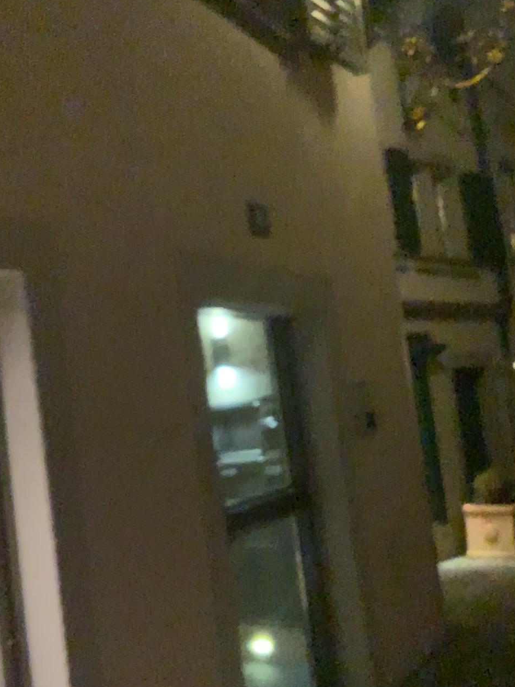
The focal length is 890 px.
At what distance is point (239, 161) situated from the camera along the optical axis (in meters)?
4.09

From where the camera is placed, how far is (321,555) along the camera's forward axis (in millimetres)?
4750

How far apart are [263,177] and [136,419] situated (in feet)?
5.60

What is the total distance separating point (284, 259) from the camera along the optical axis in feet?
14.4

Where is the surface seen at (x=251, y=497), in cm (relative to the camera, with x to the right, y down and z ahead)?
(-3, 82, 471)

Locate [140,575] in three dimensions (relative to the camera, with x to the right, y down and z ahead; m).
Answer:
(-0.39, 0.78, 2.95)

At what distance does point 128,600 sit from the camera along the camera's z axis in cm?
286

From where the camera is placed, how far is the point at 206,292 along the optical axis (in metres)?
3.69

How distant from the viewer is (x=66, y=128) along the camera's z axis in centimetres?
293

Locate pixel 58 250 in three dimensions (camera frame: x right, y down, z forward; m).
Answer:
(-0.63, -0.29, 2.81)

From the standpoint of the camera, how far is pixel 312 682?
4.65 meters

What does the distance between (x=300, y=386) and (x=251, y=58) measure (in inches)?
66.8

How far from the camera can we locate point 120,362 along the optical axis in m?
3.03

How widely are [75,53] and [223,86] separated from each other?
3.71 ft

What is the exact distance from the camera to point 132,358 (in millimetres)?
3103
